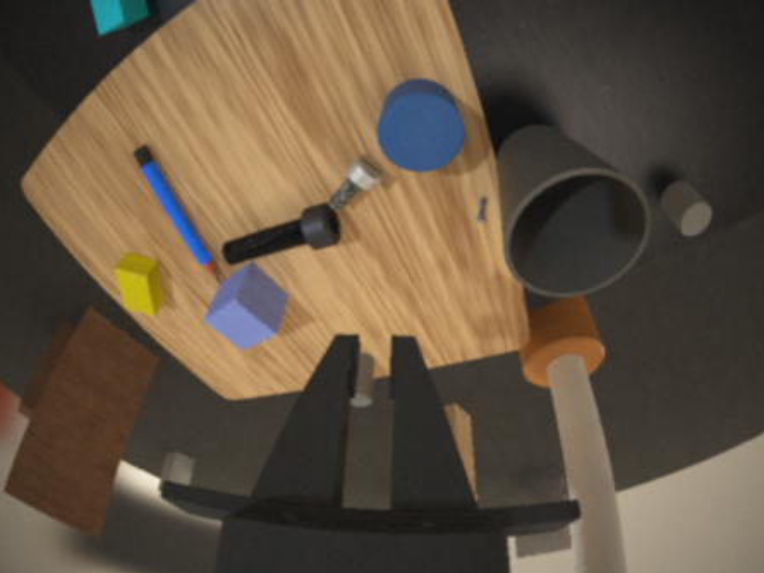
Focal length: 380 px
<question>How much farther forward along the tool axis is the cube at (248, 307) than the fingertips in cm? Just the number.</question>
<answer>10.0</answer>
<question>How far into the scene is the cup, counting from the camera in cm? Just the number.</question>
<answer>22.7</answer>
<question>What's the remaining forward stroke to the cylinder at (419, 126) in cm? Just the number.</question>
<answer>10.5</answer>
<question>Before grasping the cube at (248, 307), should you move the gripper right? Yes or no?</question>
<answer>no</answer>
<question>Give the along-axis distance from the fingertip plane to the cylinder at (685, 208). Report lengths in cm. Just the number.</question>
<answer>11.4</answer>
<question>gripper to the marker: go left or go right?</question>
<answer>left</answer>
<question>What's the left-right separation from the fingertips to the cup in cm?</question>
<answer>right by 11.4</answer>
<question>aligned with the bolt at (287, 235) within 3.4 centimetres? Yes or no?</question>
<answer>no</answer>
